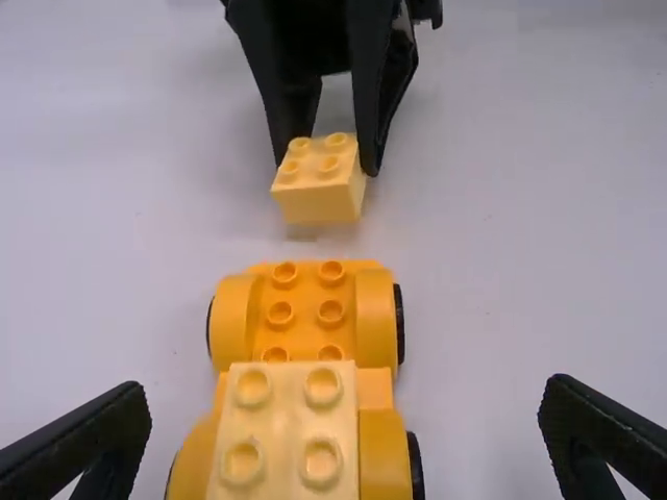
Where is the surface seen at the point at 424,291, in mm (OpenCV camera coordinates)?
(32, 15, 160)

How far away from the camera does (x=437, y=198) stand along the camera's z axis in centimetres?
19.5

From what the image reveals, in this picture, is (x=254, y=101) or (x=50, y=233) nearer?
(x=50, y=233)

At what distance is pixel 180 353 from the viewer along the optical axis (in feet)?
0.490

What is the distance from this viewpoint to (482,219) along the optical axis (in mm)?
184

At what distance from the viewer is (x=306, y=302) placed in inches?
5.30

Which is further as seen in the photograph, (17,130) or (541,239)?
(17,130)

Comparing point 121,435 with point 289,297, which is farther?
point 289,297

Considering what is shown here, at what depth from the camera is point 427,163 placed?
0.695 feet

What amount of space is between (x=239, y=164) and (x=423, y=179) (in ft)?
0.326

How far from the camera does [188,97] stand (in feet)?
0.898

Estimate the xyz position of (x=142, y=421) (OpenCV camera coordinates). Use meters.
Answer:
(-0.046, 0.038, 0.093)

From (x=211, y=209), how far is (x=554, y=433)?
168 mm

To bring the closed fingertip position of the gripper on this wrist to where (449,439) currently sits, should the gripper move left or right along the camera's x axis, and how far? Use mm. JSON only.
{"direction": "right", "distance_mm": 33}

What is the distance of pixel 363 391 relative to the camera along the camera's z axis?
10.9cm

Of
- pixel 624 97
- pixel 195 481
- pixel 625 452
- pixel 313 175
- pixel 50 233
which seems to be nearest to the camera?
pixel 625 452

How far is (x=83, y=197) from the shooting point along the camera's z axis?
0.212 meters

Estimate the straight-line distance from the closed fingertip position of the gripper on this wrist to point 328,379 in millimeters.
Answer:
7

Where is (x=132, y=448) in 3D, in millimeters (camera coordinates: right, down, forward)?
(-46, 43, 88)

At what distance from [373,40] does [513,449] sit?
15.2 centimetres

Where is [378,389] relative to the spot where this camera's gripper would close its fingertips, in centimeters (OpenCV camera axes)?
(0.9, 0.2, 1.6)

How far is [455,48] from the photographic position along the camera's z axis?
0.297 meters

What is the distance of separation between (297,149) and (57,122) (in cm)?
19.7

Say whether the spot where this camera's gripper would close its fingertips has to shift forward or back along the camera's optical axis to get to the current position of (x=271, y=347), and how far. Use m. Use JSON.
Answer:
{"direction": "forward", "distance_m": 0.027}

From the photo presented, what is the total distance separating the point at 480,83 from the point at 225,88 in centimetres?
17.1

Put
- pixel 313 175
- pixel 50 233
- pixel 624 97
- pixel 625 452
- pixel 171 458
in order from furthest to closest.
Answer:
pixel 624 97, pixel 50 233, pixel 313 175, pixel 171 458, pixel 625 452

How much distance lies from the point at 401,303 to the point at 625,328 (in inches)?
3.37
